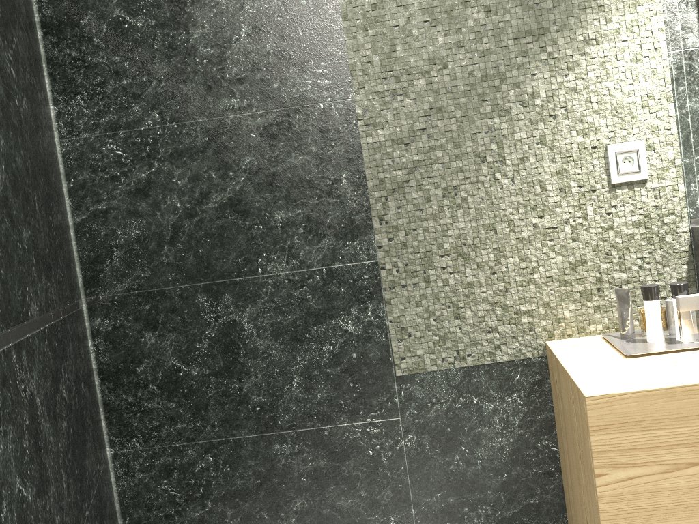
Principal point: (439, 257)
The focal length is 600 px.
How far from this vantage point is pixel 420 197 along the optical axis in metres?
2.01

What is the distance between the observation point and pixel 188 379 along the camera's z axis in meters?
2.07

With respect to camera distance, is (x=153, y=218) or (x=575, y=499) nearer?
(x=575, y=499)

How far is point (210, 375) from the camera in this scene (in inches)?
81.6

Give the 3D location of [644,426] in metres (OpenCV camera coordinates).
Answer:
(0.47, 0.39, 1.38)

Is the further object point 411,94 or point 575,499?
point 411,94

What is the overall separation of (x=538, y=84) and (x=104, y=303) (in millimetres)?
1666

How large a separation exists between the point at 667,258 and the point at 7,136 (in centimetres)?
187

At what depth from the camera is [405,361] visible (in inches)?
80.4

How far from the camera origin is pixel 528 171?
199 centimetres

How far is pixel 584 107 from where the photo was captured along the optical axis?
197 cm

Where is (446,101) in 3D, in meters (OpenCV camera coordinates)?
(0.02, -0.52, 1.99)

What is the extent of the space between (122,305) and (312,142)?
870 mm

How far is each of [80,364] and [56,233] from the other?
1.34ft

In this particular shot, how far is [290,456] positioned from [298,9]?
1524 millimetres

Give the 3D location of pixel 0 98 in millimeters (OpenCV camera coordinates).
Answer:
(-986, -358, 1341)

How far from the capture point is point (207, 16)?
6.57 ft

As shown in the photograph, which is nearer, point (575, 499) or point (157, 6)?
point (575, 499)

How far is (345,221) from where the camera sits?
2024 mm

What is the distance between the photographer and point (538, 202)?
78.5 inches

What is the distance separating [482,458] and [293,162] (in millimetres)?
1202
